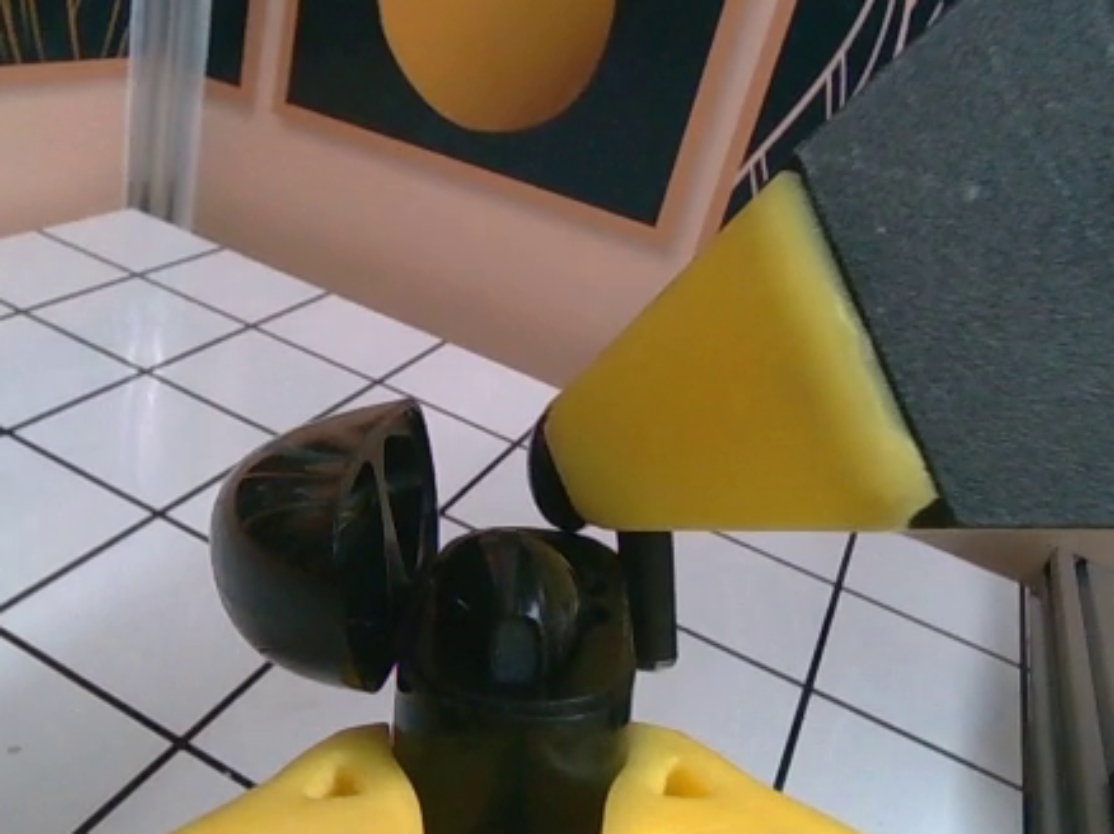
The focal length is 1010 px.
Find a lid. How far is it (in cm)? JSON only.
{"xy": [329, 553], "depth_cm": 7.8}
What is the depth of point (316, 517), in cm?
8.0
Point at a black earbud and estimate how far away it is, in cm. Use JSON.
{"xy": [647, 591], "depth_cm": 11.3}
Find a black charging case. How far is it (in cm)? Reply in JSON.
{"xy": [515, 705], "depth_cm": 7.8}
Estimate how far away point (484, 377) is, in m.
0.681
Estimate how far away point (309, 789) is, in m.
0.077
